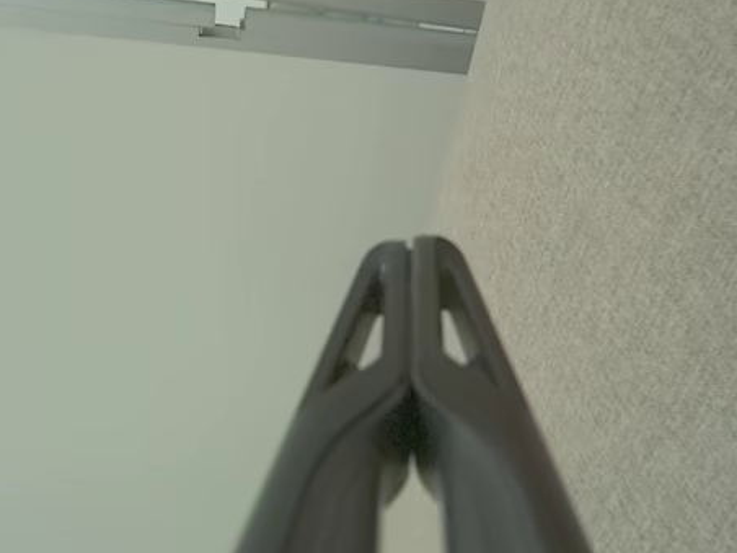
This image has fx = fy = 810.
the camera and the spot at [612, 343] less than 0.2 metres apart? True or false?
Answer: False.
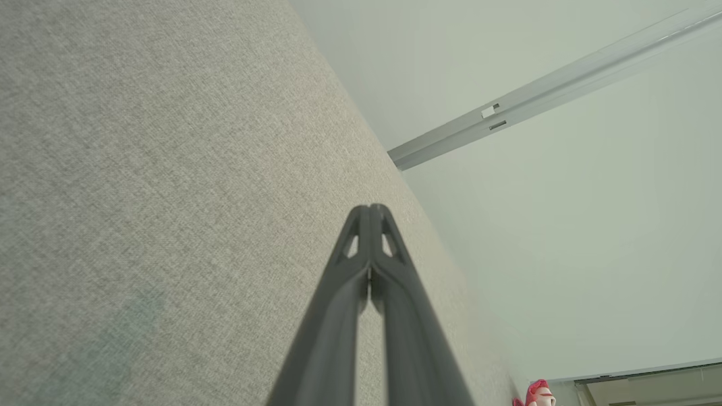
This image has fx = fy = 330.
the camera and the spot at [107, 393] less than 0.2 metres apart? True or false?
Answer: True.
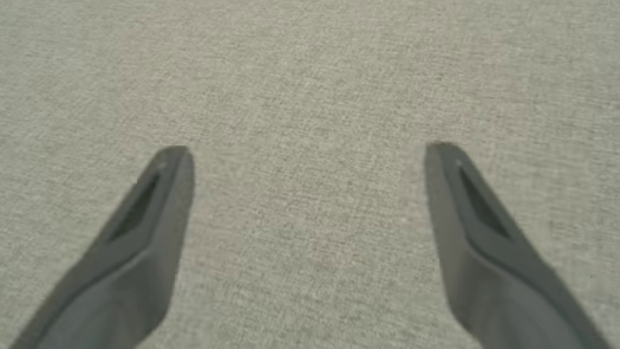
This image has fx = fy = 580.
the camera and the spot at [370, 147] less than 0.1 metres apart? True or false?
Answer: False.
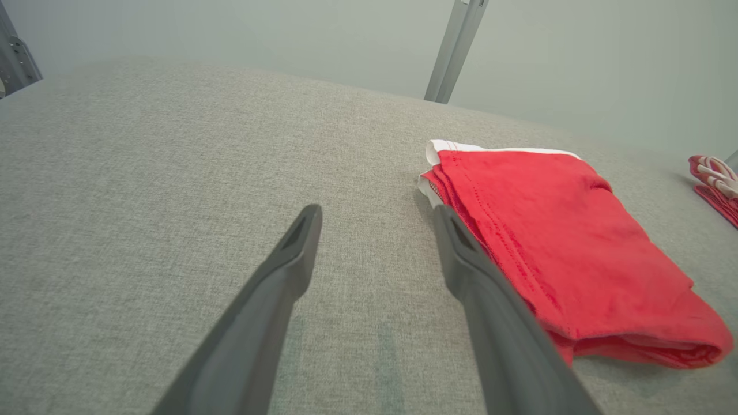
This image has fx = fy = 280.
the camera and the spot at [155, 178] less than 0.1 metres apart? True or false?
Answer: False.
